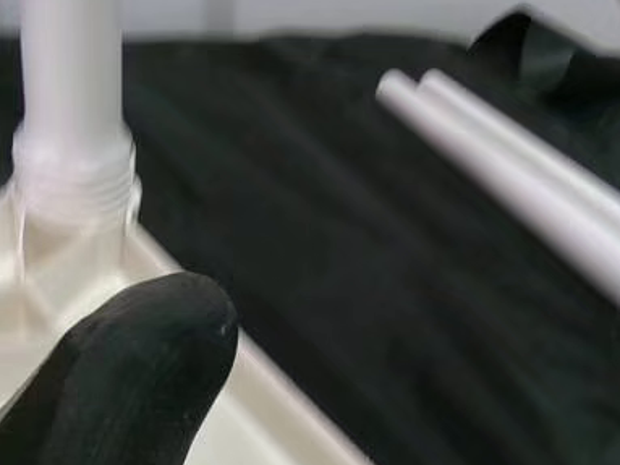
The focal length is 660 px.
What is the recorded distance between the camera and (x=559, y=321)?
38.5 centimetres

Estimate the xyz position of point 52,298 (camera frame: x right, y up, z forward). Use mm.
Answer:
(-105, -28, 278)

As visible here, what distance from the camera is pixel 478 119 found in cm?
51.9

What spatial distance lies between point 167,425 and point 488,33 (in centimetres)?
72.1

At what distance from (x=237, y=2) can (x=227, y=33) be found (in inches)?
1.02

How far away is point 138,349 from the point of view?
74 mm

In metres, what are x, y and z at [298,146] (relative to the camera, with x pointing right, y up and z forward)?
(-0.007, 0.063, 0.489)

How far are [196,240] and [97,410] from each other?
1.021 feet

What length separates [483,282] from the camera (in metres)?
0.401

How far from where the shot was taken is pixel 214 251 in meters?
0.368

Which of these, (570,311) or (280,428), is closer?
(280,428)

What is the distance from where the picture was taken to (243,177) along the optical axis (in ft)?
1.436

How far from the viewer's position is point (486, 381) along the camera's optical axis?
1.092 ft

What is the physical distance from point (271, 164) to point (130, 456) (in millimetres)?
400

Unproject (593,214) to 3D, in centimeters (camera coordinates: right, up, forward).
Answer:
(19.6, 1.2, 43.7)

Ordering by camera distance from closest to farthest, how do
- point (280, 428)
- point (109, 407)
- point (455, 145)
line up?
point (109, 407), point (280, 428), point (455, 145)

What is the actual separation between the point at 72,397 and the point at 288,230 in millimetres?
335

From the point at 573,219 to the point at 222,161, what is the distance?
244 millimetres

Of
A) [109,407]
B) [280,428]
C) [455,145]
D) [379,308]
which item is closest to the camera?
[109,407]

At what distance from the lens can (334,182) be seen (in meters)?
0.458

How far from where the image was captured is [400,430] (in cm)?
29.4

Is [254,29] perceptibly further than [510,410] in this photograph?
Yes

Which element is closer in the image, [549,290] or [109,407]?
[109,407]
